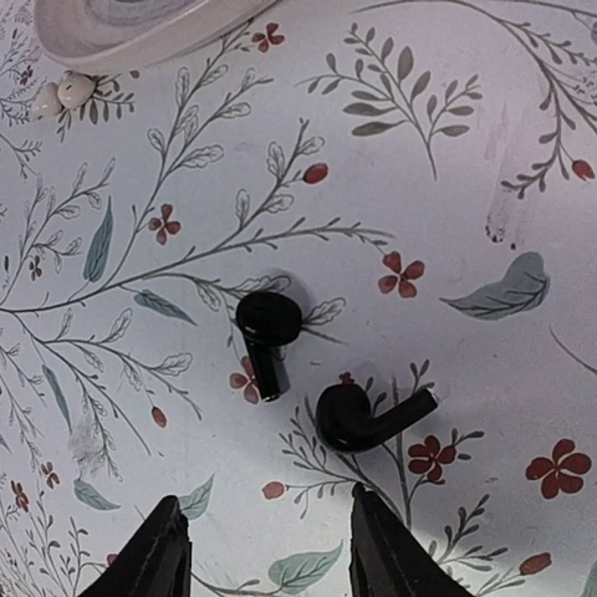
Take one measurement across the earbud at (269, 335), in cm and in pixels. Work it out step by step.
Physical size ≈ 3.1 cm
Opposite edges: (269, 292), (269, 399)
Size in the image = 399 − 292 = 107 px
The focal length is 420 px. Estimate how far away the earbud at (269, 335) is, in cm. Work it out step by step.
Depth = focal length × physical size / size in the image = 420 × 3.1 / 107 = 12.2 cm
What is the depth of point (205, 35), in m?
0.12
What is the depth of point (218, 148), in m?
0.14
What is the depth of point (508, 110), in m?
0.09
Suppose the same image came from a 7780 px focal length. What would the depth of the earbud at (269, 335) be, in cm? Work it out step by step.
Depth = focal length × physical size / size in the image = 7780 × 3.1 / 107 = 225.4 cm
